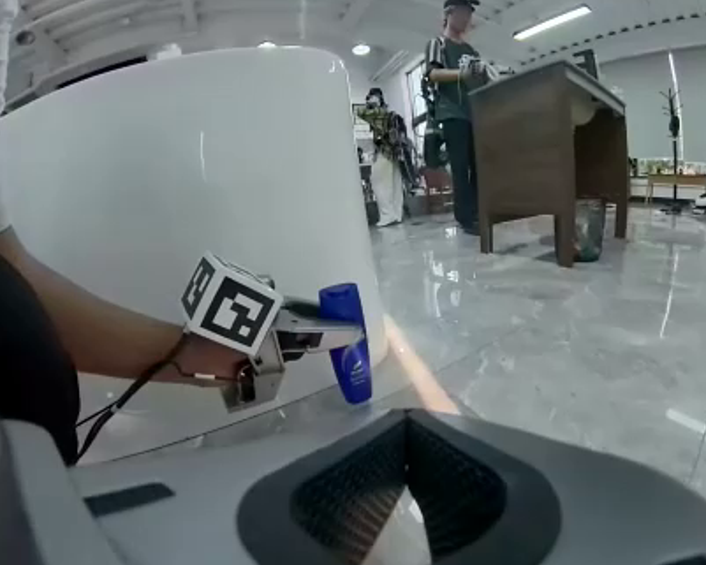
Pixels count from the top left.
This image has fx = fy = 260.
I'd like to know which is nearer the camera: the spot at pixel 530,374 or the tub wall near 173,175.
the tub wall near 173,175
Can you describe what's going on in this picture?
In a bright room with a shiny tiled floor, a gripper by someone's arm holds a blue container beside a big white tub-like object, while other people stand in the background, one at a piece of wooden furniture.
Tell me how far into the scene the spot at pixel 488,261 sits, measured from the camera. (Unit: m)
1.033 meters
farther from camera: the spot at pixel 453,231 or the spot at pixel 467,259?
the spot at pixel 453,231
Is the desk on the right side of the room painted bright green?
No, it's brown.
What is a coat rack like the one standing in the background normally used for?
Hanging coats and hats.
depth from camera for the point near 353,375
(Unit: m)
0.367 meters
